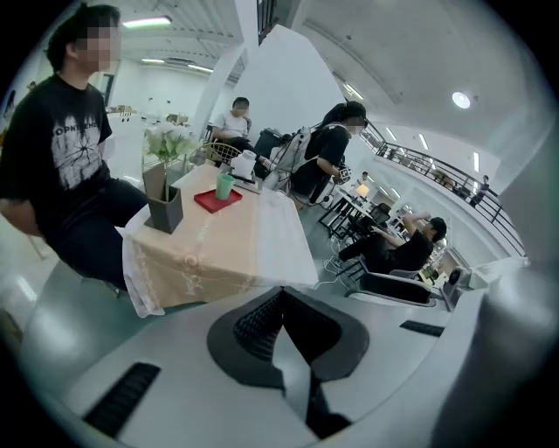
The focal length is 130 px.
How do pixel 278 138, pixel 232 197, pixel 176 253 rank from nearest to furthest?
pixel 176 253, pixel 232 197, pixel 278 138

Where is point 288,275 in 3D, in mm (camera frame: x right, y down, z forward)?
(24, 161, 390)

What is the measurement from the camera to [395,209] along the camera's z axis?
3.542 m

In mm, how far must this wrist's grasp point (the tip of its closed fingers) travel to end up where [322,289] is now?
1424

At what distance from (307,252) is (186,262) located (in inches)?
16.70

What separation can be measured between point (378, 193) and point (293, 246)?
4.779 metres

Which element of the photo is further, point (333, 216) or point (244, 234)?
point (333, 216)

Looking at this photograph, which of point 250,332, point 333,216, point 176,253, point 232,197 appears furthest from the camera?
point 333,216

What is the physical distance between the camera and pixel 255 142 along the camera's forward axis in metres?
2.745

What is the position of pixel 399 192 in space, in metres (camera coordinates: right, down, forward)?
(4.054, -1.024, 3.552)

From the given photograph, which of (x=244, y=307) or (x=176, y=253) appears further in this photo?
(x=176, y=253)

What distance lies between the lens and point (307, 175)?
3.199 ft

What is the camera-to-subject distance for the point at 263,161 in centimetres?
174.5

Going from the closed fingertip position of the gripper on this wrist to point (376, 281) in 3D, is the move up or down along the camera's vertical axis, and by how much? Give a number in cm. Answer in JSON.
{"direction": "down", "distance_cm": 2.9}

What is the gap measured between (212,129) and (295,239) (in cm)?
193.1

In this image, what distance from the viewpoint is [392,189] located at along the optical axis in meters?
3.746

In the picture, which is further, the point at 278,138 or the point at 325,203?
the point at 325,203

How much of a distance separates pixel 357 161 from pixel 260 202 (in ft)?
14.582

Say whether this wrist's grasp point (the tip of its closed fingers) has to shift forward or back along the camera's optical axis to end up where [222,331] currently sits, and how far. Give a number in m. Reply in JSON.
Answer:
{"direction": "back", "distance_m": 0.062}

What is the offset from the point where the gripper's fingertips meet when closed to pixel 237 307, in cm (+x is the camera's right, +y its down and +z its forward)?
(-3.5, -0.2, -4.0)

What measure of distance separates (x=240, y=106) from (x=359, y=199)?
8.012 ft

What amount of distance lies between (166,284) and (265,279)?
1.108 ft

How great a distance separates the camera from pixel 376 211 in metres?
2.541

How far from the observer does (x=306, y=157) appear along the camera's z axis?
940mm

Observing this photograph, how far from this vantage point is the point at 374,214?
253.3cm

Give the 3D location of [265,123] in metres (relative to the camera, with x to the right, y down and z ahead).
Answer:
(-0.360, -2.250, 2.572)

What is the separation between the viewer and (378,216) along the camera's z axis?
8.167 ft
